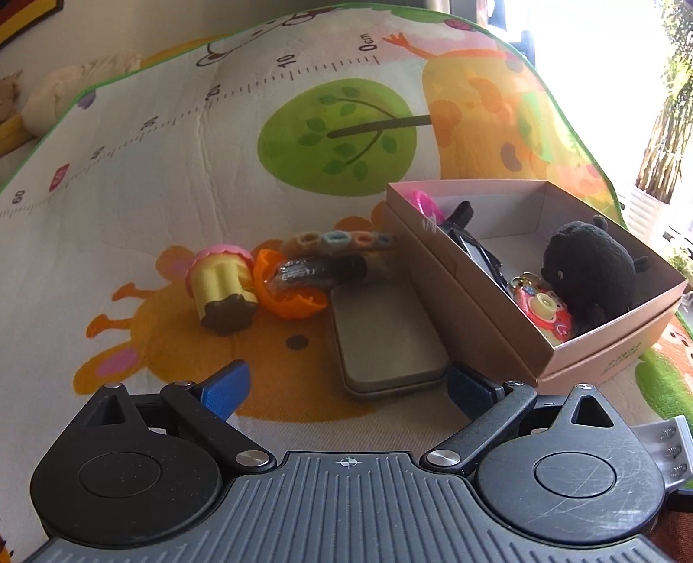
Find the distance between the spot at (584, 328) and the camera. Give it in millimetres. Maybe 183 mm.
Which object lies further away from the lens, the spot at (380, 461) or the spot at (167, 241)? That would be the spot at (167, 241).
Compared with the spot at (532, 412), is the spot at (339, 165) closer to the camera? nope
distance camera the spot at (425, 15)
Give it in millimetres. The depth is 342 mm.
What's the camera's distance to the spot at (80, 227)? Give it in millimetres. I'd say 298 mm.
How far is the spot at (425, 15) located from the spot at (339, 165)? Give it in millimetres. It comes to 307 mm.
